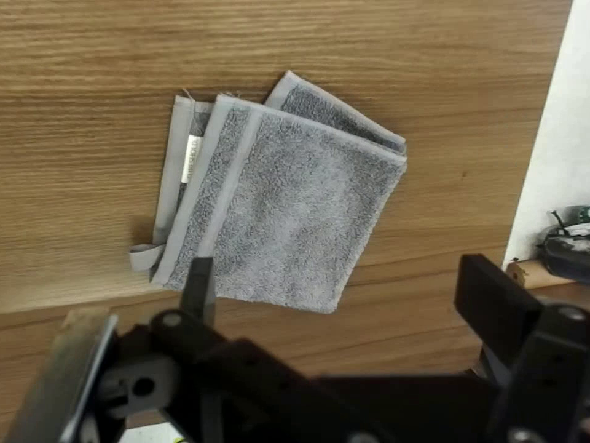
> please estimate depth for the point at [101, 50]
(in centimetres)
33.0 cm
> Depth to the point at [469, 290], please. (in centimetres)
15.8 cm
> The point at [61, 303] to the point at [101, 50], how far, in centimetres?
23.6 cm
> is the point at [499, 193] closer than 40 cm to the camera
no
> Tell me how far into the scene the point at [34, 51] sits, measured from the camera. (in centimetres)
31.7 cm
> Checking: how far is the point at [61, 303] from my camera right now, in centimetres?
41.5 cm
